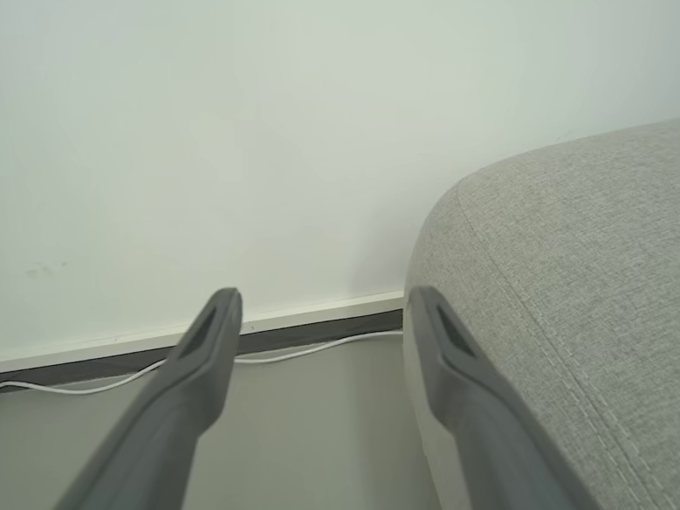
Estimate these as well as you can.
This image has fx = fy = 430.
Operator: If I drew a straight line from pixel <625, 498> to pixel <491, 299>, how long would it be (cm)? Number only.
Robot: 10.5
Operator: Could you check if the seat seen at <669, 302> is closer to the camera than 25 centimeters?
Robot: Yep.
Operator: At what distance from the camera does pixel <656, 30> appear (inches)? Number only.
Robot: 16.3
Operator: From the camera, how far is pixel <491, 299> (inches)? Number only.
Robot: 9.1
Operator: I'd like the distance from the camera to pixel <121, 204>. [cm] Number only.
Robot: 45.9
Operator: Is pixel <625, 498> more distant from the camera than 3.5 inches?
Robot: Yep.
